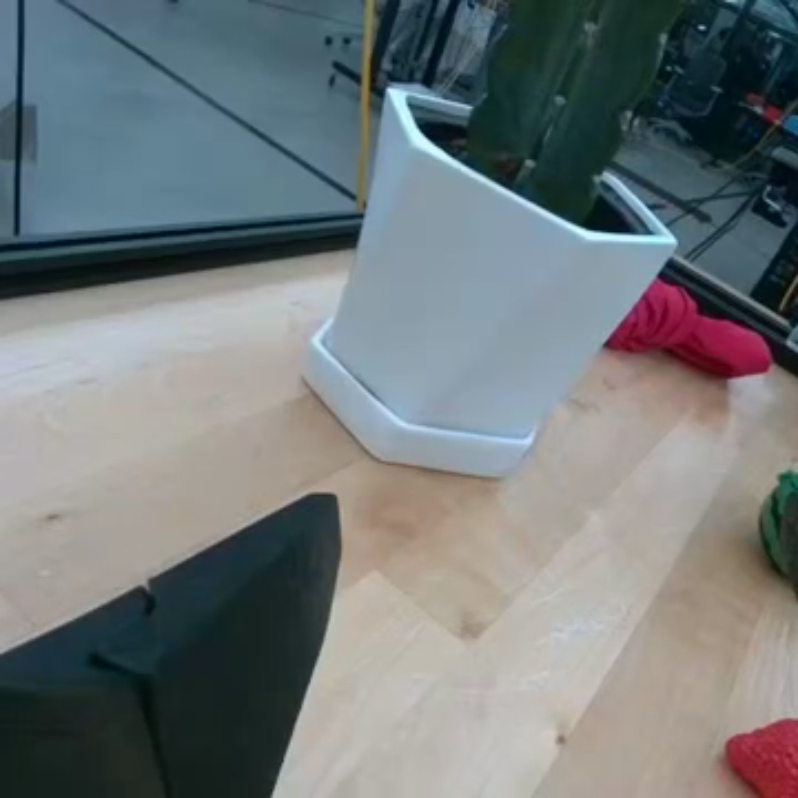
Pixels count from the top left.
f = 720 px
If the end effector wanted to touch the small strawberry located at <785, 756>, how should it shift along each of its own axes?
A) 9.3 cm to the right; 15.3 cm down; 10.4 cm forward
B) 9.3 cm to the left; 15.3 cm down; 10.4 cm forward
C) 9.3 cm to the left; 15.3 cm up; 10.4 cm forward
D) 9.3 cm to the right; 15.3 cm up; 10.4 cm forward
A
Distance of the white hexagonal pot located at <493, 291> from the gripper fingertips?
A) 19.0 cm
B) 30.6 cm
A
